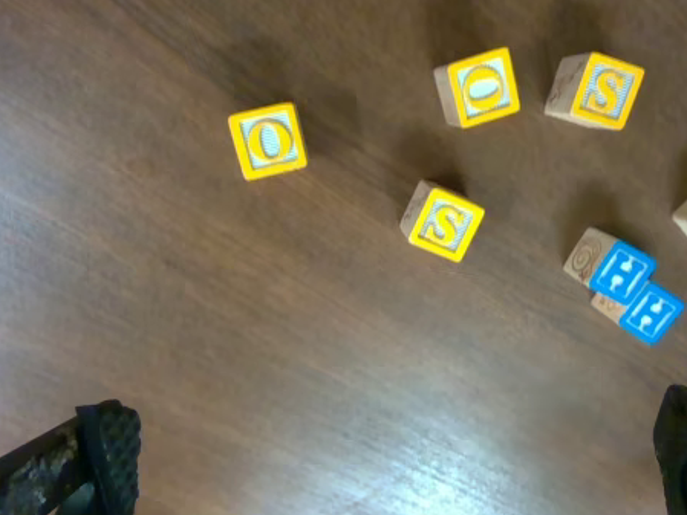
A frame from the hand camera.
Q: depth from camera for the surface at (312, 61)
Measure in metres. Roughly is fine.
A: 0.25 m
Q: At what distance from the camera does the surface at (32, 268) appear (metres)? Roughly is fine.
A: 0.28 m
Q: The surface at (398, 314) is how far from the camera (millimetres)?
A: 296 mm
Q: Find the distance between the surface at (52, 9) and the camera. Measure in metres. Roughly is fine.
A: 0.24 m
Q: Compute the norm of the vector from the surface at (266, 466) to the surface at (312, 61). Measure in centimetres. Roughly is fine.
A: 25 cm
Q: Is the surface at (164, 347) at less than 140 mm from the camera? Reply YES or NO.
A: NO
